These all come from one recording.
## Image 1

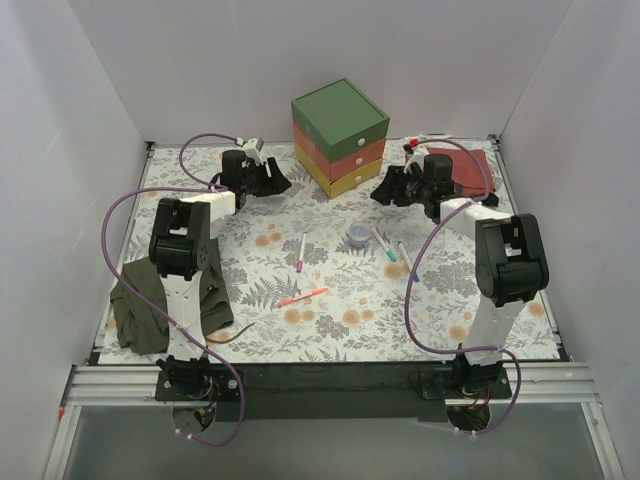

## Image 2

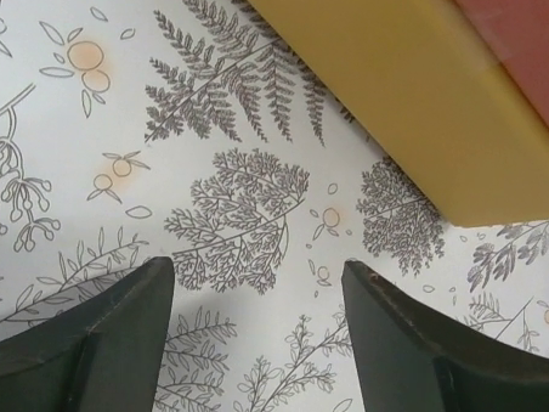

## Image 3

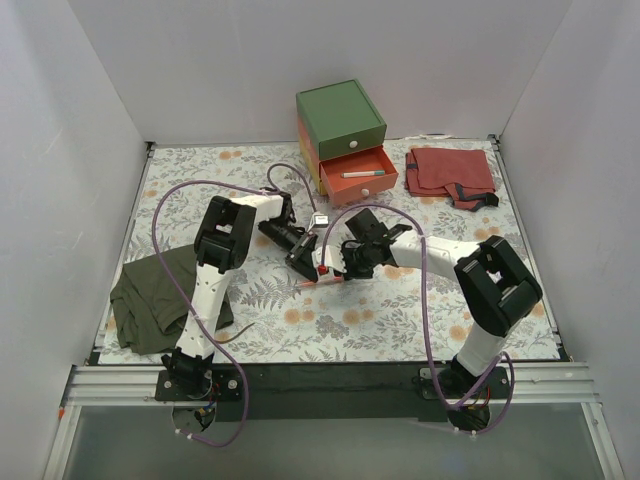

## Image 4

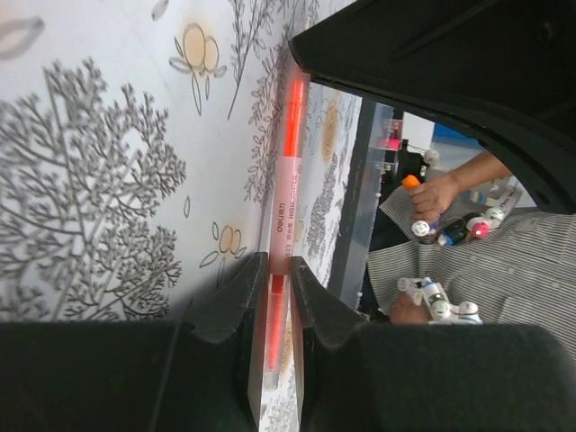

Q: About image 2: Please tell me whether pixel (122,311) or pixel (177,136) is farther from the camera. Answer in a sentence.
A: Of pixel (122,311) and pixel (177,136), the camera is farther from pixel (177,136).
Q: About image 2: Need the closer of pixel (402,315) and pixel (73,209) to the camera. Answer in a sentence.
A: Between pixel (402,315) and pixel (73,209), the one that comes first in depth is pixel (402,315).
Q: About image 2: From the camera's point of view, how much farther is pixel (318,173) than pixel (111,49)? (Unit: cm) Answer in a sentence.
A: The extra depth of pixel (318,173) over pixel (111,49) is 4.0 cm.
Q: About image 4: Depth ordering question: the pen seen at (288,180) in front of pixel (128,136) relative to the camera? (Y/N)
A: N.
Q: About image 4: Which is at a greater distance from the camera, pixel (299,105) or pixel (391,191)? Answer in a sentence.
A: Of pixel (299,105) and pixel (391,191), the more distant from the viewpoint is pixel (391,191).
